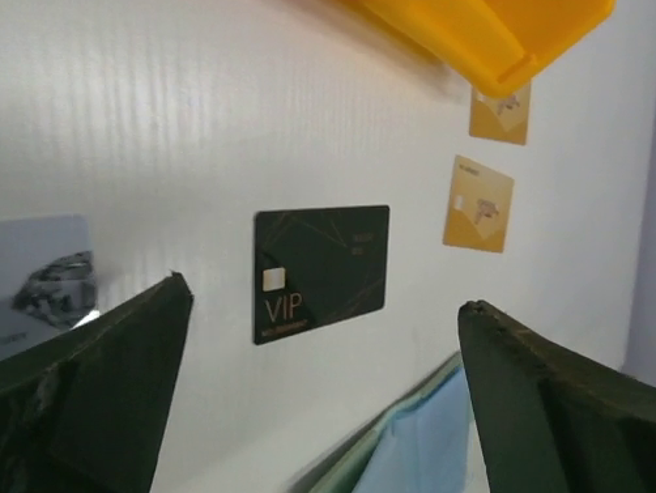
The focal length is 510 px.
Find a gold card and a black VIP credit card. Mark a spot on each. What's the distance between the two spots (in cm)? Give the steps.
Gold card: pixel (482, 190), depth ≈ 33.0 cm
Black VIP credit card: pixel (320, 258), depth ≈ 22.5 cm
Gap across the image ≈ 10.7 cm
Depth gap = 33.0 - 22.5 = 10.5 cm
Total distance = sqrt(gap across the image^2 + depth gap^2) = sqrt(10.7^2 + 10.5^2) = 15.0 cm
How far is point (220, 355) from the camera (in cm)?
19.1
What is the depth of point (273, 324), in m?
0.209
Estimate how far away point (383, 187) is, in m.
0.252
